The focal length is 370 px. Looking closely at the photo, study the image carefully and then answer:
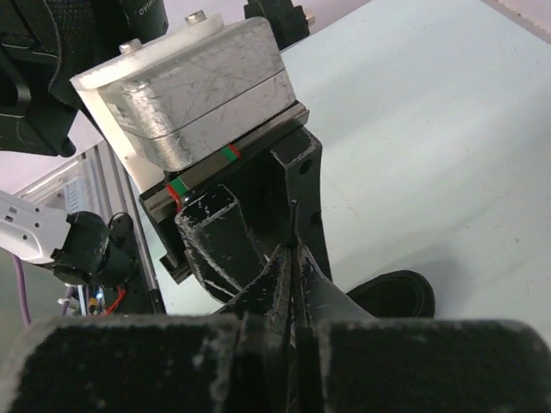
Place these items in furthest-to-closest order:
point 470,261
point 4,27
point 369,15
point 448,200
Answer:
point 369,15 → point 448,200 → point 470,261 → point 4,27

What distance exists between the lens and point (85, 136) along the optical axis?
2.502ft

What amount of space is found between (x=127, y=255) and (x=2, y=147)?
408 mm

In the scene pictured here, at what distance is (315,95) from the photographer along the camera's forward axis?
64.7 centimetres

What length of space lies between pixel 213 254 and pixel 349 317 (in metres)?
0.08

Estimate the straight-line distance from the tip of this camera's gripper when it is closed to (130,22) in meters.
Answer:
0.12

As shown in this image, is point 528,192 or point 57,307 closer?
point 528,192

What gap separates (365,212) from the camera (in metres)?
0.52

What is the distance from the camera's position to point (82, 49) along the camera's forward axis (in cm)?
15.4

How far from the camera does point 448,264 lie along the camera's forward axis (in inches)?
17.70

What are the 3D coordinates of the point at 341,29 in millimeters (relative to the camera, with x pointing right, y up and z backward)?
(127, 339, -702)

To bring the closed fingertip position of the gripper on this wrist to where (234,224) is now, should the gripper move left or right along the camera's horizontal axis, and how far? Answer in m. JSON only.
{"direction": "left", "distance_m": 0.022}

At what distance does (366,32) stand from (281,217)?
0.63 metres

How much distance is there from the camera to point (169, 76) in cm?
12.0

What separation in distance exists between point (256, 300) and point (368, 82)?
0.60 m

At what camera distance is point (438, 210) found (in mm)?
484

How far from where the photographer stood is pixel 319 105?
633 millimetres

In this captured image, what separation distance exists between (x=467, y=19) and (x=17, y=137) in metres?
0.69

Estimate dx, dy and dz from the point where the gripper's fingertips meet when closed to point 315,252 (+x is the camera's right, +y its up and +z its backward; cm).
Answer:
(1.4, -0.6, -4.1)

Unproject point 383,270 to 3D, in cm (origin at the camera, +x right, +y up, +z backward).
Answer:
(14.0, -8.3, -47.3)

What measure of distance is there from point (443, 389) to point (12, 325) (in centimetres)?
77.6

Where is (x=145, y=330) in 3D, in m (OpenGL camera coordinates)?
(-0.012, -0.011, -0.035)

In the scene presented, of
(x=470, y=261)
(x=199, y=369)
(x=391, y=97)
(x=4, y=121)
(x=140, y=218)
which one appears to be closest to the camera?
(x=199, y=369)

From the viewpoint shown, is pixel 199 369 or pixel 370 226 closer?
pixel 199 369

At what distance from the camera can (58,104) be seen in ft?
0.67

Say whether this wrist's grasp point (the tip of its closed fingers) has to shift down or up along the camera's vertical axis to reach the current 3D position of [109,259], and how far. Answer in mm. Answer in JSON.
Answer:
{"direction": "down", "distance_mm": 59}

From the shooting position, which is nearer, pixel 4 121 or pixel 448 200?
pixel 4 121
